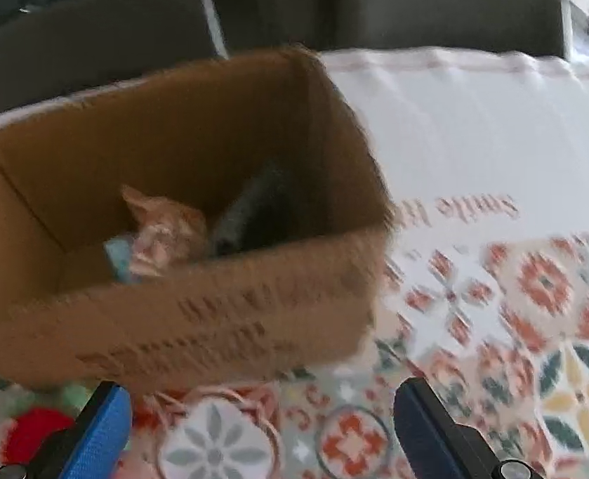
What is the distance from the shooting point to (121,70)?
501mm

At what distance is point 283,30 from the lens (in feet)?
5.13

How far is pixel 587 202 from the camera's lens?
1.209 feet

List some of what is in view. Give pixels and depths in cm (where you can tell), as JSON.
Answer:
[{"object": "red toy", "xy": [36, 430]}, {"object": "box", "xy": [184, 300], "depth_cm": 17.5}]

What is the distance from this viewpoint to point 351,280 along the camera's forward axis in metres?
0.19

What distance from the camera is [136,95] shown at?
24.7 centimetres

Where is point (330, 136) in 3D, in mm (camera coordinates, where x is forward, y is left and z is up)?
(251, -22, 61)

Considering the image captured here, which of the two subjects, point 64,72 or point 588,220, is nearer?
point 588,220

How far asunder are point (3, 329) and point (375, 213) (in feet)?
0.59

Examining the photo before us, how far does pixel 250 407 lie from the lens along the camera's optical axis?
0.918 feet

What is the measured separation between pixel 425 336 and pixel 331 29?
153.8 centimetres

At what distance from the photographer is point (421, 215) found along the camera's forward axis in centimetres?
36.4

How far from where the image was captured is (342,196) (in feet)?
0.82

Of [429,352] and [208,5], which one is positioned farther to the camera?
[208,5]

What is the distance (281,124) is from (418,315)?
0.17m

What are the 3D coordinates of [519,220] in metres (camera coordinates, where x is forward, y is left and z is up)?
(0.358, -0.206, 0.020)

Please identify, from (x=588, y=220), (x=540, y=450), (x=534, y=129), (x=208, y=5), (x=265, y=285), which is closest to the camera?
(x=265, y=285)

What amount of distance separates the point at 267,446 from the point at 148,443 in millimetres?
84
